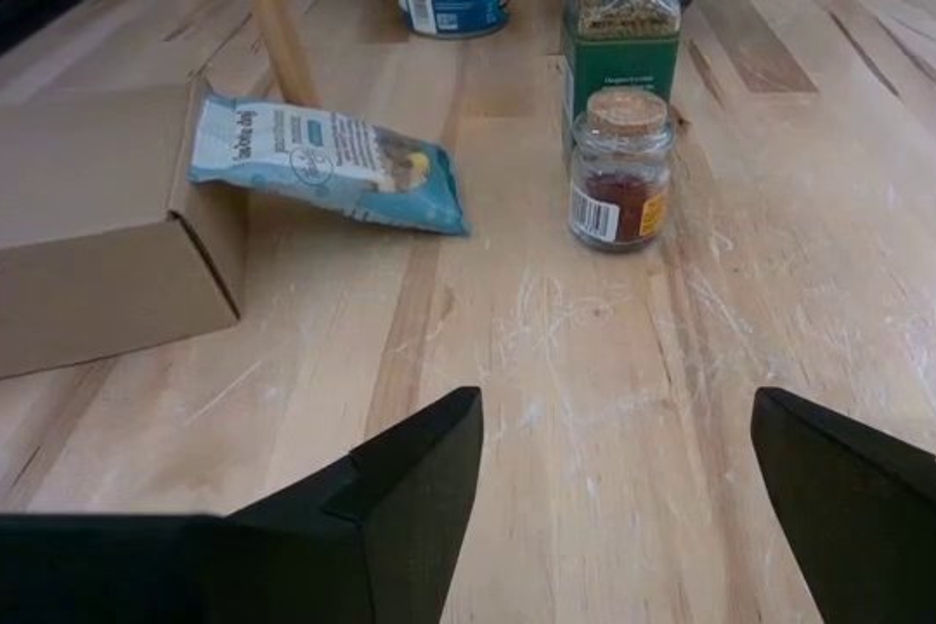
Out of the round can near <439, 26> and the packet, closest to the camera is the packet.
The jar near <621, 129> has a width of four centimetres.
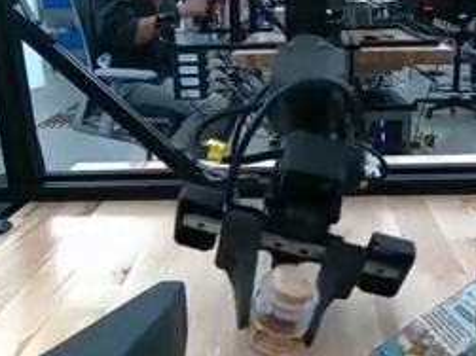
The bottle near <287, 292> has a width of four centimetres.
